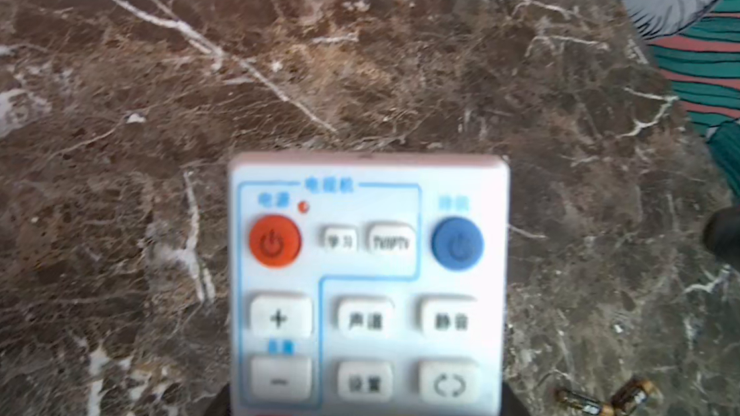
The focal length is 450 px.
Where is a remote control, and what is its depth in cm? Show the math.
Location: (369, 240)
Edge pixels: (231, 356), (501, 356)
Span in the image = 501 − 231 = 270 px
True span ≈ 4.6 cm
Depth = focal length × true span / span in the image = 450 × 4.6 / 270 = 7.7 cm
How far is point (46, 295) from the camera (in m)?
0.209
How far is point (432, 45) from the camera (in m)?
0.409
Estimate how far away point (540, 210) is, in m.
0.383
